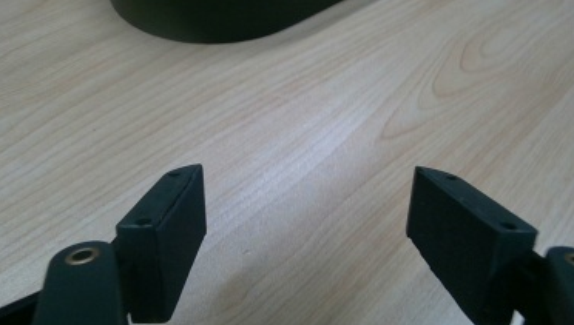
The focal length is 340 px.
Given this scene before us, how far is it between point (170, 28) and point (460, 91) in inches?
6.52

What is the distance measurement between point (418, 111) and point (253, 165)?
0.297ft

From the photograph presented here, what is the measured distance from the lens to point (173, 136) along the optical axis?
15.6cm

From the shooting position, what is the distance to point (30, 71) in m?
0.175

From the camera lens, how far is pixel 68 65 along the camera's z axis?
0.590 ft

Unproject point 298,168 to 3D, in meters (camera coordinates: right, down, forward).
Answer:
(0.005, 0.003, 0.150)

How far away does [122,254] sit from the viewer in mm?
66

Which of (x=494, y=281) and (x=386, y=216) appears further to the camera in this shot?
(x=386, y=216)

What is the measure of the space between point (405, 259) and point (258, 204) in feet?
0.201

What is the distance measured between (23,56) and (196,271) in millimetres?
163

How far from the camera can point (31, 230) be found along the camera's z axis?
12.5 cm

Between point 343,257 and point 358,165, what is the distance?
0.045 m

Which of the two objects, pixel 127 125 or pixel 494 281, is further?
pixel 127 125

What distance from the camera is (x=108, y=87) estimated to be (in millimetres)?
172

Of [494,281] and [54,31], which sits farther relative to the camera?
[54,31]

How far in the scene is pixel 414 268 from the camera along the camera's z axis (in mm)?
127

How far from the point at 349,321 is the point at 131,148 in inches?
4.59

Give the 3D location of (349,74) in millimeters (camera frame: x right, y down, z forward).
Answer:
(35, -49, 189)

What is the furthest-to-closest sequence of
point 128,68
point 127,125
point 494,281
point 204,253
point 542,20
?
point 542,20 > point 128,68 > point 127,125 > point 204,253 > point 494,281

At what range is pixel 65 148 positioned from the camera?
148 millimetres

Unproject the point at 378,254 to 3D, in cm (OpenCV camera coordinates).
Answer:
(3.5, 3.6, 13.0)

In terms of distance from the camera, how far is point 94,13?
20.9cm

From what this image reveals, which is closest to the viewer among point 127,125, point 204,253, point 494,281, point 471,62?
point 494,281
